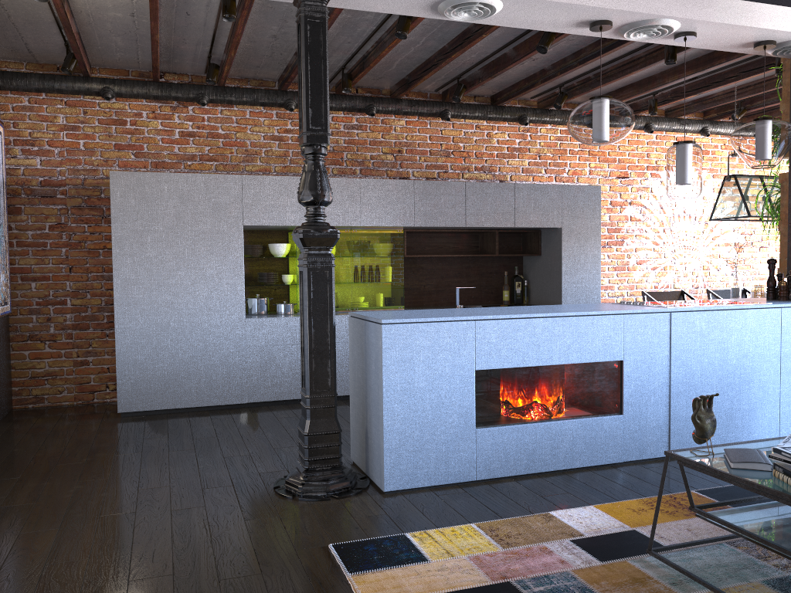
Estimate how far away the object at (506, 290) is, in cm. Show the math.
Edges: (506, 271), (506, 305)
True size ≈ 33.2 cm
Size in pixels = 305 - 271 = 34 px
Focal length ≈ 690 px
Depth = focal length * true size / size in pixels = 690 * 33.2 / 34 = 673.8 cm
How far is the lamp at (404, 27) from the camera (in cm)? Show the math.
Edges: (405, 15), (401, 39)
True size ≈ 15.1 cm
Size in pixels = sqrt((405 - 401)^2 + (39 - 15)^2) = 24 px
Depth = focal length * true size / size in pixels = 690 * 15.1 / 24 = 434.1 cm
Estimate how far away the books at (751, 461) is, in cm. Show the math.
Edges: (724, 457), (770, 461)
True size ≈ 15.7 cm
Size in pixels = sqrt((770 - 724)^2 + (461 - 457)^2) = 46 px
Depth = focal length * true size / size in pixels = 690 * 15.7 / 46 = 235.5 cm
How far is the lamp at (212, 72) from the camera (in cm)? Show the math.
Edges: (210, 56), (207, 83)
True size ≈ 21.2 cm
Size in pixels = sqrt((210 - 207)^2 + (83 - 56)^2) = 27 px
Depth = focal length * true size / size in pixels = 690 * 21.2 / 27 = 541.8 cm
